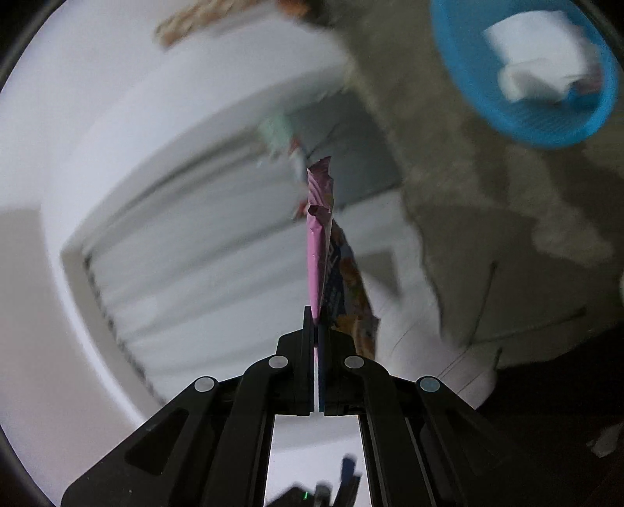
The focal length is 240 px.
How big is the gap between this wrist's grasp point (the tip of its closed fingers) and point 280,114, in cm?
116.0

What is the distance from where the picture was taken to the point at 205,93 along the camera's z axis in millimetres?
886

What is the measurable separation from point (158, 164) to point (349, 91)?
112.9 cm

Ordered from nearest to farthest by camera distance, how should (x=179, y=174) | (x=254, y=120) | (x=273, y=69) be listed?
1. (x=273, y=69)
2. (x=254, y=120)
3. (x=179, y=174)

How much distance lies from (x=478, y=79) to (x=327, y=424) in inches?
74.40

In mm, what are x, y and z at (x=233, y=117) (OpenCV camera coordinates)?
(-437, -719, 1032)

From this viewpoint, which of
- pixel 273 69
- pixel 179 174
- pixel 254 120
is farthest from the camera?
pixel 179 174

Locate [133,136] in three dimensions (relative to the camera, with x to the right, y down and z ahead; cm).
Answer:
(-101.6, -65.9, 90.1)

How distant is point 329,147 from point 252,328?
1.06m

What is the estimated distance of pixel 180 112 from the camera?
89.8cm

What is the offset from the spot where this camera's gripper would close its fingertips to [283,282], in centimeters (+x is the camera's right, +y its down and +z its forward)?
(-18.5, 10.0, 113.9)

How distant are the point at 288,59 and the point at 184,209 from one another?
106.0cm

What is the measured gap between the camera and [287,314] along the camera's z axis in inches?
51.01

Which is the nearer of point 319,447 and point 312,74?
point 312,74

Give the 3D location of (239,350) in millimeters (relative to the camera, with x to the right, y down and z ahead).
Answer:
(-485, 582, 1347)

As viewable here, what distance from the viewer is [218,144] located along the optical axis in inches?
49.52

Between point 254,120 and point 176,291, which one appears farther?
point 176,291

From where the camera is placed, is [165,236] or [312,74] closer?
[312,74]

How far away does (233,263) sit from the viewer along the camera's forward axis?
1.27 metres

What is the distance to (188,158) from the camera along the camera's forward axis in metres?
1.24

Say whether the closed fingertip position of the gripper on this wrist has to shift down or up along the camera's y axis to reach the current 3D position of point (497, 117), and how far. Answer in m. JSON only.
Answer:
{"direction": "up", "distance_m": 0.194}

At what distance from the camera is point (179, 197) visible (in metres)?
1.31

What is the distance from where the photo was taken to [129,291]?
132.8cm

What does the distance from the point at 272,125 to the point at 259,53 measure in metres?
0.42

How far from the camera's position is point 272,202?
1.32 meters

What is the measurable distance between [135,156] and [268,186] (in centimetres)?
80.9

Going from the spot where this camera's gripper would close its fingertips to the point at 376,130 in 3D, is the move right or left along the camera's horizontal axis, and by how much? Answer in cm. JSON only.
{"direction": "right", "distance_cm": 27.4}
